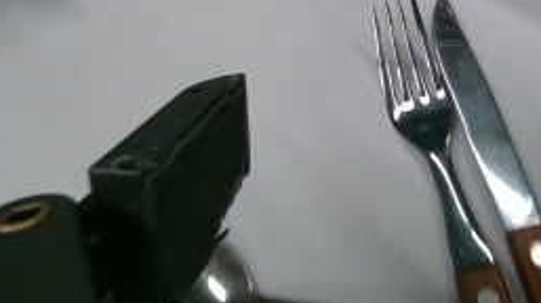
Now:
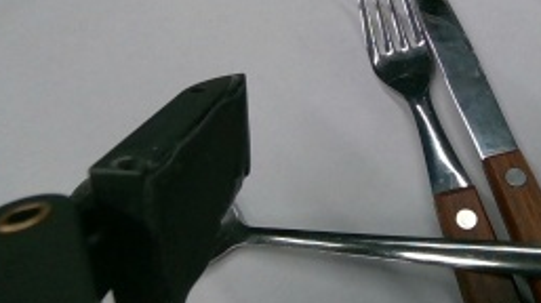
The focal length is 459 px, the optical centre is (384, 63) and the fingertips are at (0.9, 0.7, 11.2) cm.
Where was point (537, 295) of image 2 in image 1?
out of view
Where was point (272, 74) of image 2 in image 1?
[285, 118]
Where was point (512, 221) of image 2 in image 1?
out of view
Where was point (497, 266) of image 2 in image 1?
out of view
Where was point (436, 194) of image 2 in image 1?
[458, 271]
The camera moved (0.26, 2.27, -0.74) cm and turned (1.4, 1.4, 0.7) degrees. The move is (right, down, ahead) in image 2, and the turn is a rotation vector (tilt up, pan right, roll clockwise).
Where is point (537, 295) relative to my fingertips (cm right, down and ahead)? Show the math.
Match in image 1: out of view, so can't triangulate
Depth by eye ≈ 11.4 cm
Right of the camera = (x - centre x) × depth / focal length = (537 - 384) × 11.4 / 459 = 3.8 cm
Down from the camera = (y - centre y) × depth / focal length = (295 - 63) × 11.4 / 459 = 5.8 cm
From the fingertips = (right, down, depth) - fingertips = (3.8, 5.8, 11.4) - (0.9, 0.7, 11.2) = (2.9, 5.1, 0.2) cm
Between the fingers? no
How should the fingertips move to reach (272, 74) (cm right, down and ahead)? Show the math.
Match in image 1: (285, 118)
Lens distortion: small
Corrected for the turn = (285, 118) rotated by (-1.4, -1.4, -0.7) degrees = (274, 131)
Disparity in y = 131 - 74 = 57 px
Pixels from centre = 131 - 63 = 68 px
Depth = (focal length × move down - pixels from centre × move ahead) / disparity = (459 × 2.27 - 68 × (-0.74)) / 57 = (1041.93 - (-50.32)) / 57 = 1092.25 / 57 = 19.2 cm
Right of the camera = (x - centre x) × depth / focal length = (272 - 384) × 19.2 / 459 = -4.7 cm
Down from the camera = (y - centre y) × depth / focal length = (74 - 63) × 19.2 / 459 = 0.5 cm
From the fingertips = (right, down, depth) - fingertips = (-4.7, 0.5, 19.2) - (0.9, 0.7, 11.2) = (-5.6, -0.2, 8.0) cm
Between the fingers? no
